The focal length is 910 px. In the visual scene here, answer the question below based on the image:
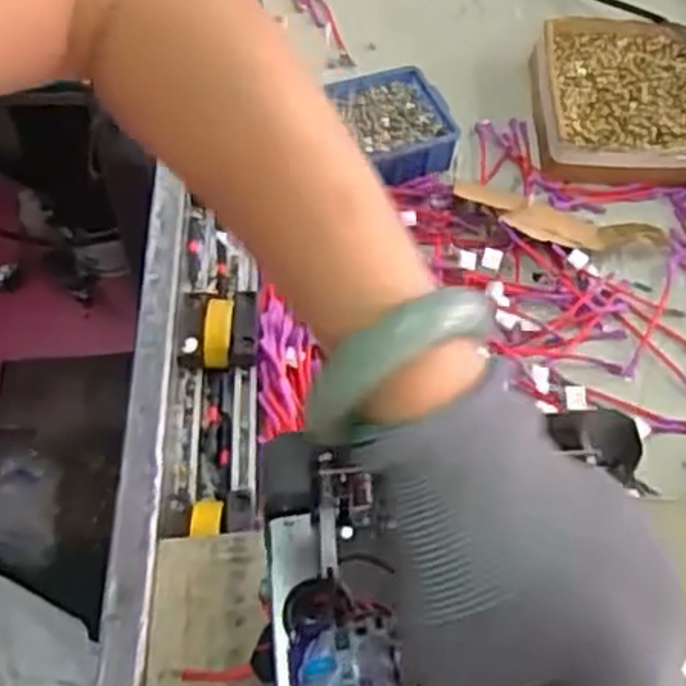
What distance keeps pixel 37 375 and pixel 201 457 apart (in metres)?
0.79

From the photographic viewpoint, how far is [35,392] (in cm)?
133.2

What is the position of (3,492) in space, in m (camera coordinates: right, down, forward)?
(-0.458, 0.193, 1.337)

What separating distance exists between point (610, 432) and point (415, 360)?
0.406 feet

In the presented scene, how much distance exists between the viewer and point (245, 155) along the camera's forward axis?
0.29 m

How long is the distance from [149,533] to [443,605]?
0.30 m

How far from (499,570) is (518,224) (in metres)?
0.51

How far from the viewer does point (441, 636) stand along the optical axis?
281mm

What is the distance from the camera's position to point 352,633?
366mm

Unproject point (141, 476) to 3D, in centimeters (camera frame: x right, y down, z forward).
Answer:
(-11.3, 7.3, 55.2)

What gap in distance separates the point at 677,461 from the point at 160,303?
379 millimetres

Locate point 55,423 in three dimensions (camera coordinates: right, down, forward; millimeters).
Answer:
(-393, 103, 1334)

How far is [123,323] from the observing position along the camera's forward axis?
1101mm

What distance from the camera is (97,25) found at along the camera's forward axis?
0.954ft

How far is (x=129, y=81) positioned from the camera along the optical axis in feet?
0.98

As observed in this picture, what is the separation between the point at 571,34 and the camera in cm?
86.4

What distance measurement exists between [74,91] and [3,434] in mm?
702

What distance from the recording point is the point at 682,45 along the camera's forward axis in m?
0.85
